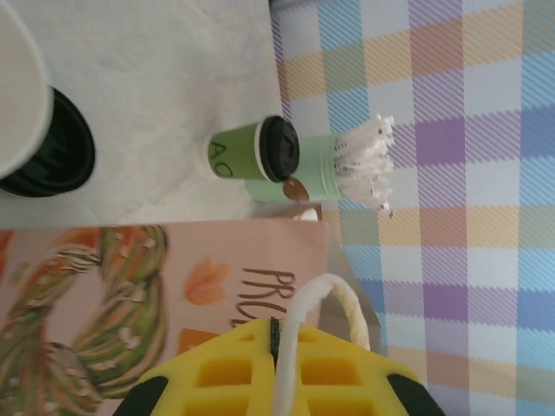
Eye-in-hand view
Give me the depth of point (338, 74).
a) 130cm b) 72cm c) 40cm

b

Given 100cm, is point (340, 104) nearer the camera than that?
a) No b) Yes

b

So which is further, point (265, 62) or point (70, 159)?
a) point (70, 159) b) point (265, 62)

b

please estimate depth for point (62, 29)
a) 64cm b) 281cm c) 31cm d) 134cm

c

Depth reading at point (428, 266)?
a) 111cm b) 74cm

b

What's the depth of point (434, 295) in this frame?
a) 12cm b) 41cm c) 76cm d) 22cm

c

